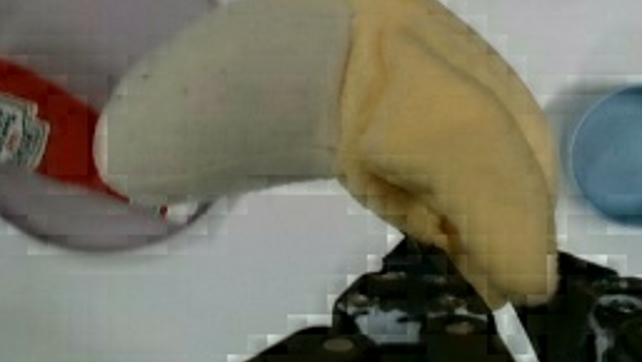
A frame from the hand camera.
(1) In this picture, how far from the camera is pixel (128, 298)? Roughly is fine. Spell it out.
Solution: sixty-three centimetres
(2) How far off is pixel (33, 253) from whoever took this picture? Roughly is fine. Spell it out.
Solution: sixty-three centimetres
(3) Say the depth of pixel (363, 235). Roughly is fine. Spell it out.
Solution: sixty-four centimetres
(4) Is pixel (286, 218) in excess of 90 centimetres from the lens? Answer yes or no.
Solution: no
(5) Say the depth of pixel (156, 36). Roughly is fine. Spell it out.
Solution: sixty-two centimetres
(6) What is the direct line distance between pixel (156, 36) and pixel (66, 345)? Roughly is fine. Spell it out.
Solution: twenty-six centimetres
(7) Distance from camera to pixel (66, 345): does it exceed 100 centimetres? Answer yes or no.
Solution: no
